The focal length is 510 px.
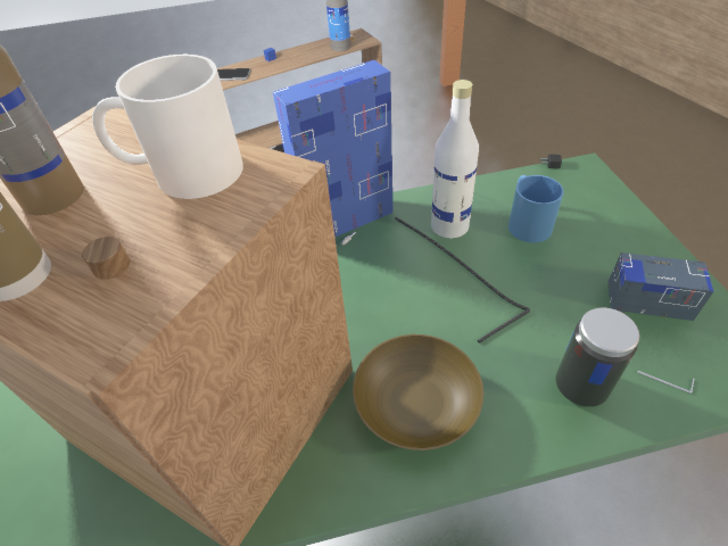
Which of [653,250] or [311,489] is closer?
[311,489]

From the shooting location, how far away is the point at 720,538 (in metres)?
1.448

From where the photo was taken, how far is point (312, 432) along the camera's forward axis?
0.746 metres

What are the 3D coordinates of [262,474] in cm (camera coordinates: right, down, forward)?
(-12.8, 25.3, 63.9)

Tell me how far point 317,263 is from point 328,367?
0.648 ft

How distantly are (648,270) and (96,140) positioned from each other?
0.816 m

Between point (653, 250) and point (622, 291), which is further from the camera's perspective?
point (653, 250)

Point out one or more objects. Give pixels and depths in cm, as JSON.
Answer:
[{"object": "jar", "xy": [596, 356], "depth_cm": 66.1}, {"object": "cylinder", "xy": [106, 257], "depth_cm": 41.5}, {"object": "mug", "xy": [532, 214], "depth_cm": 93.6}, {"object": "bowl", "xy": [418, 391], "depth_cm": 77.8}]

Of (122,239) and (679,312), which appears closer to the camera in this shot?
(122,239)

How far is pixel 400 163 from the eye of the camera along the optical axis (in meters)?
2.746

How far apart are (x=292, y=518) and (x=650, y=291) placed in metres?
0.641

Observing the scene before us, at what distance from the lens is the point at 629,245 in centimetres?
96.6

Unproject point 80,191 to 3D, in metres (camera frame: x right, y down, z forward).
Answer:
(-0.283, -0.081, 0.509)

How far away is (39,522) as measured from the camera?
682 millimetres

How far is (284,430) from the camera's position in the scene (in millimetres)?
656

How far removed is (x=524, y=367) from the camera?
0.800 meters

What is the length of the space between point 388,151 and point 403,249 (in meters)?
0.188

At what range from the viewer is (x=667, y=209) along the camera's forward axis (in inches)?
93.75
